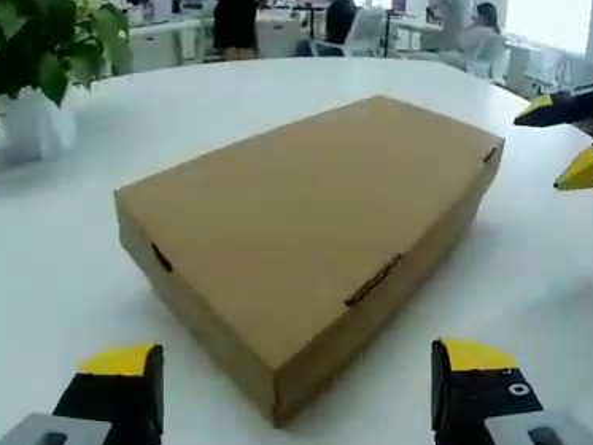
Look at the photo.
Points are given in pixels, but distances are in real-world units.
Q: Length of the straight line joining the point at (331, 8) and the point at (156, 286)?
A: ~289.6 cm
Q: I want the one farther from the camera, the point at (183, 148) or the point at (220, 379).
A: The point at (183, 148)
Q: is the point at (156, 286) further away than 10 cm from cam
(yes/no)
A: Yes
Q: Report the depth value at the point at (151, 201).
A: ~18.1 cm
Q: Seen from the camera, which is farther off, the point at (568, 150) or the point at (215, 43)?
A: The point at (215, 43)
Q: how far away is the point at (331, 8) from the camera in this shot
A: ~240.3 cm
